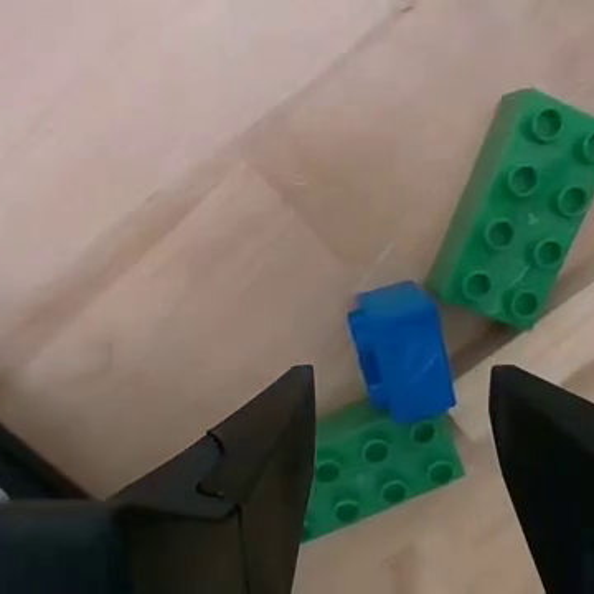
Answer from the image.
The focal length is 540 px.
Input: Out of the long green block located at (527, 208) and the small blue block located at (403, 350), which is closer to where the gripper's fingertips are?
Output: The small blue block
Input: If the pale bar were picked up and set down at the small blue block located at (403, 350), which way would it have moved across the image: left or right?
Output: Left
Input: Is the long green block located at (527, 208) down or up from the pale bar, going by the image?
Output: Up
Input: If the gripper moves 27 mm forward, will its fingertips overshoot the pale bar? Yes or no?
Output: No
